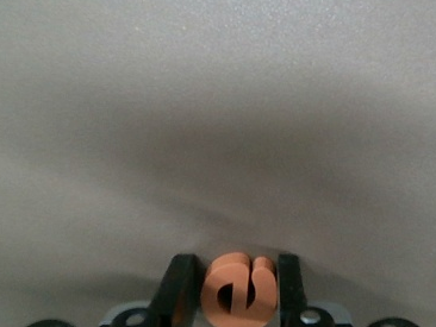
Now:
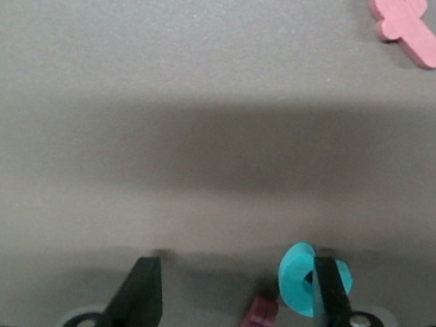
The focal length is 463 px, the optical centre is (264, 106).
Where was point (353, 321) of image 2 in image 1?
on the gripper
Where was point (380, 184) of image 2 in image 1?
out of view
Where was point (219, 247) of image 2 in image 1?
out of view
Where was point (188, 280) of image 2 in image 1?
out of view
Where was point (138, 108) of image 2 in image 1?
out of view
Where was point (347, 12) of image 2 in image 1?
out of view
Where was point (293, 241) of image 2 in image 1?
out of view
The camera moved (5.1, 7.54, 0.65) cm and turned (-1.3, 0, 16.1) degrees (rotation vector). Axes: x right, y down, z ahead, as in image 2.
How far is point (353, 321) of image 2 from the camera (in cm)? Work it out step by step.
Same point in image 1: it moves with the camera, so can't triangulate
Estimated depth ~ 11.4 cm
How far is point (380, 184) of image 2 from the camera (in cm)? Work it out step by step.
Same point in image 1: out of view, so can't triangulate
Estimated depth ~ 16.1 cm
